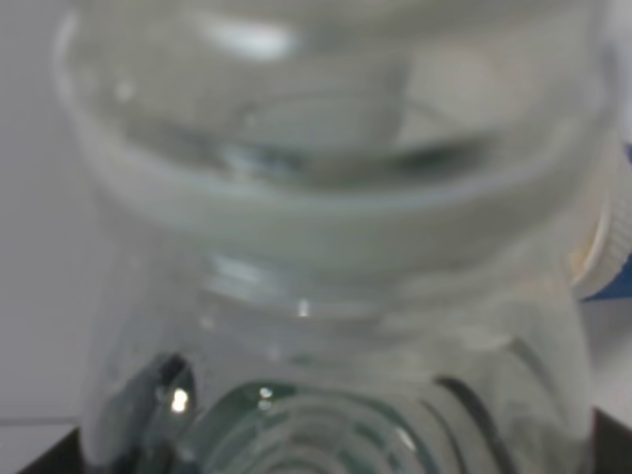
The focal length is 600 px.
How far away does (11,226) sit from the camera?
0.304 m

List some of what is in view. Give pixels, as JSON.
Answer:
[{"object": "bottle", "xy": [325, 247]}]

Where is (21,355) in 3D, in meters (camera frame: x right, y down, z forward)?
(-0.163, 0.062, 0.328)

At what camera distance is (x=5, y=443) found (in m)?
0.340

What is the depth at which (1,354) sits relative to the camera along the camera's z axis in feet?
1.059

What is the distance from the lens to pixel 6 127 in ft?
0.950

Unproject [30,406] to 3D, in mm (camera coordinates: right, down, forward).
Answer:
(-163, 93, 338)

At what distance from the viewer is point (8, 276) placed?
312 millimetres

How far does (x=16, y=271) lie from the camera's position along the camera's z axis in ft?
1.024

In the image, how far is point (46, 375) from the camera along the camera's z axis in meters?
0.336

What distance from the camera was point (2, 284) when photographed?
31.2cm
